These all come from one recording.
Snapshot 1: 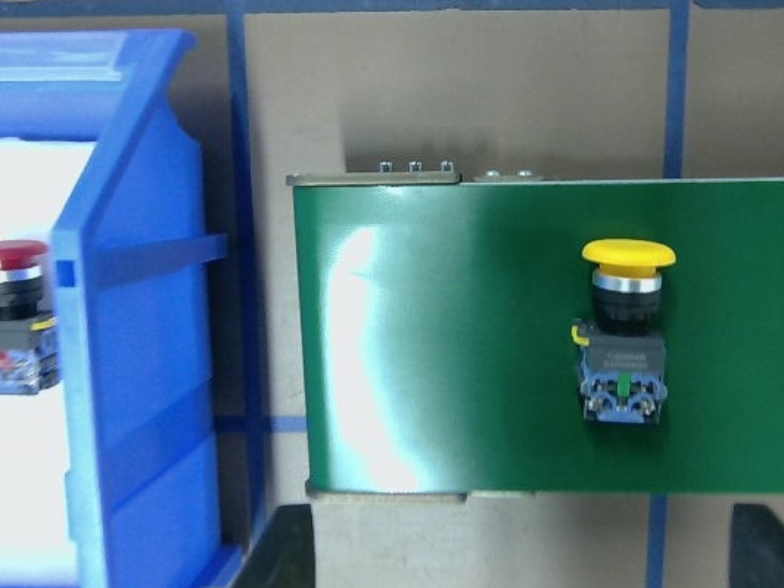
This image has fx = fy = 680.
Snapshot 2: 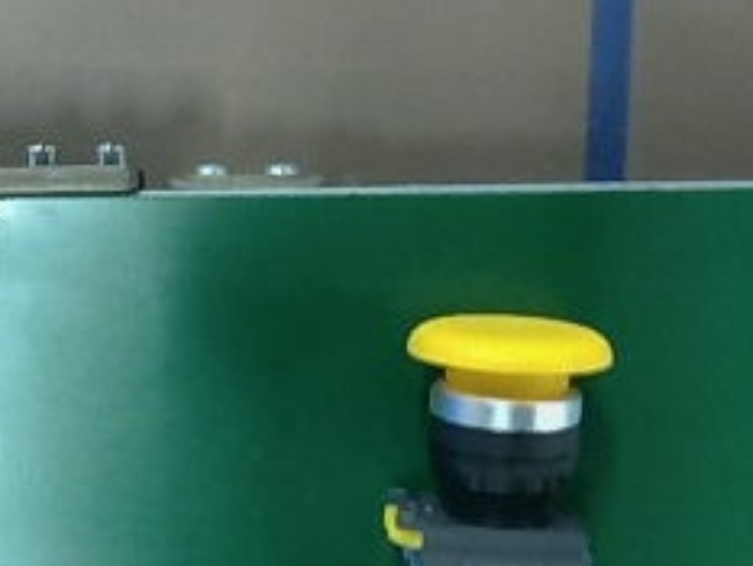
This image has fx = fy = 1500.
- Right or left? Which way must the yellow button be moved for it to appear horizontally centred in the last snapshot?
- Left
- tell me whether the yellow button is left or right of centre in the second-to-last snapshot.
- Right
